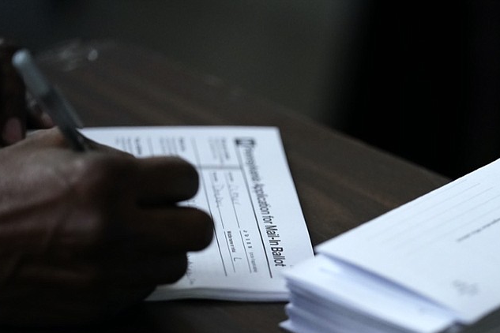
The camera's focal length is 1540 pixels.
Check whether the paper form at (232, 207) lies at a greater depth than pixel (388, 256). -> yep
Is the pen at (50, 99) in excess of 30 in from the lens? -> yep
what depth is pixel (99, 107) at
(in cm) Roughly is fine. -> approximately 174 cm
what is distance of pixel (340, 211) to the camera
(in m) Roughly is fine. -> approximately 1.49 m
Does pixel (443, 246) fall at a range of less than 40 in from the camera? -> nope
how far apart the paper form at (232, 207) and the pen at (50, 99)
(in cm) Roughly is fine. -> approximately 27 cm
